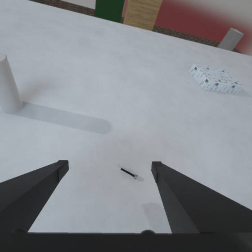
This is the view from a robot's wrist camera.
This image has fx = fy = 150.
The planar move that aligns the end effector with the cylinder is 5 inches to the left and 3 inches up.
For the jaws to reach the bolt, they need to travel 1 inch to the right, 1 inch down and 2 inches forward.
